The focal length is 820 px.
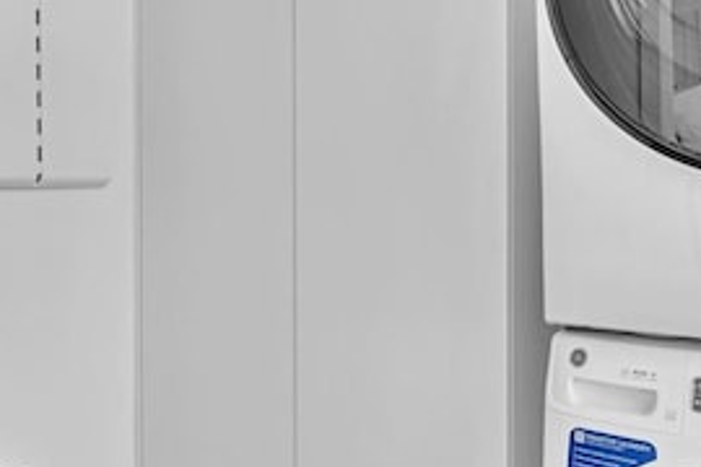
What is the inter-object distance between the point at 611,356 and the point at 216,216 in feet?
3.13

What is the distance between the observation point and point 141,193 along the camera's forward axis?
6.60ft

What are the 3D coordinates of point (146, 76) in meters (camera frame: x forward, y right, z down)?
(1.98, -0.49, -0.38)

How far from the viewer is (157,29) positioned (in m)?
1.95

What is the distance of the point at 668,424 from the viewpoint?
3.88 ft

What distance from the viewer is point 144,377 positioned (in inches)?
80.2

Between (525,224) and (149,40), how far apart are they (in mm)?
1023

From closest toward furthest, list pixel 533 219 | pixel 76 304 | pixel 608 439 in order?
pixel 608 439 → pixel 533 219 → pixel 76 304

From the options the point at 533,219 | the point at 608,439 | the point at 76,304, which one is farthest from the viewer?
the point at 76,304

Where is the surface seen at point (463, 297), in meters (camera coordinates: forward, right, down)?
(1.54, 0.21, 0.12)

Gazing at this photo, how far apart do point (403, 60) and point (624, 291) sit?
62cm

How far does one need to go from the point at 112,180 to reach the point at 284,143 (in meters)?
0.47

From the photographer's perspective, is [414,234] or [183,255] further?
[183,255]

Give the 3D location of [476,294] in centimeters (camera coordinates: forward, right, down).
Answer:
(152, 23, 11)

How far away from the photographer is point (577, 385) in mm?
1296

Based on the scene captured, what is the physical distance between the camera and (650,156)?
47.8 inches

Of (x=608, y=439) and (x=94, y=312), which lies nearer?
(x=608, y=439)

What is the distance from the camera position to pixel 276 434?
1.80m

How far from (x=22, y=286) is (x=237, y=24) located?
734mm

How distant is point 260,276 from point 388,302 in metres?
0.33

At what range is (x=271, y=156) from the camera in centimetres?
178

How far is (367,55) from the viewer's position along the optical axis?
163cm

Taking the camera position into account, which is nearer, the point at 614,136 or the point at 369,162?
the point at 614,136
